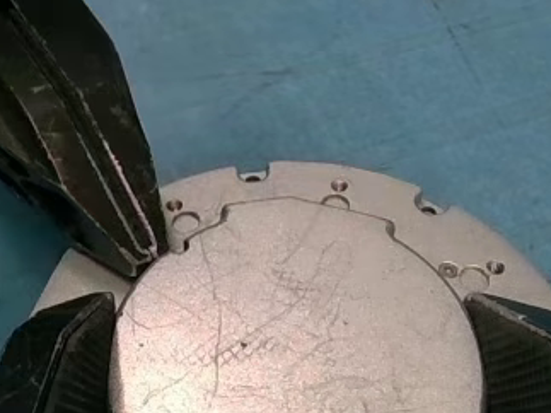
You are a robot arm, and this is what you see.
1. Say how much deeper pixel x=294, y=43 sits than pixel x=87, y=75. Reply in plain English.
Pixel x=294, y=43 is more remote from the camera than pixel x=87, y=75 by 10.3 centimetres.
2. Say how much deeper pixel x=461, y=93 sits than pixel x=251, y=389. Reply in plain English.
Pixel x=461, y=93 is more remote from the camera than pixel x=251, y=389 by 11.5 centimetres.
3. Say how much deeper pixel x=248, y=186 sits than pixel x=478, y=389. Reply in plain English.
Pixel x=248, y=186 is more remote from the camera than pixel x=478, y=389 by 3.0 centimetres.
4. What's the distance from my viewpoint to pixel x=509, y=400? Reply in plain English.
The camera sees pixel x=509, y=400 at a depth of 8.7 centimetres.
